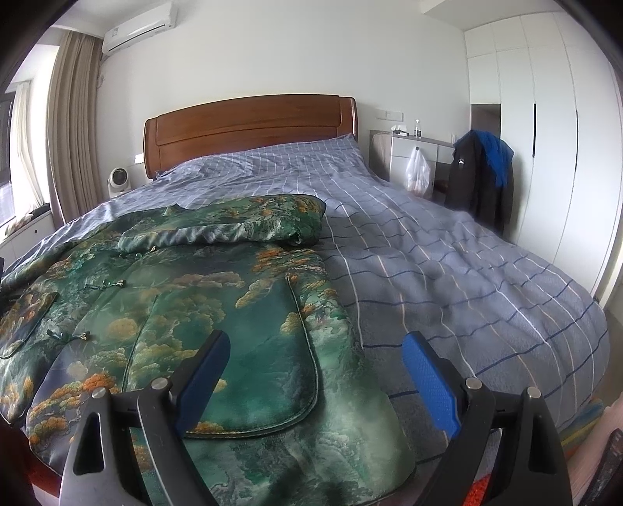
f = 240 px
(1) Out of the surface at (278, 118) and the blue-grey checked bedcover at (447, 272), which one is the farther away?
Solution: The surface at (278, 118) lies farther out.
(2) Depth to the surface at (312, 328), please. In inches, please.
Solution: About 6.6 inches from the camera.
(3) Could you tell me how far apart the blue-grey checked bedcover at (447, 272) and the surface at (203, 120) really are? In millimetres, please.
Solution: Roughly 1926 millimetres.
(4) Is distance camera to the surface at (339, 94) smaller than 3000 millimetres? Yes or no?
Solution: Yes.
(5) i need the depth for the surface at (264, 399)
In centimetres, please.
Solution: The surface at (264, 399) sits about 12.2 centimetres away.
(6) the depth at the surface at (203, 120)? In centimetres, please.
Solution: Its depth is about 142.2 centimetres.
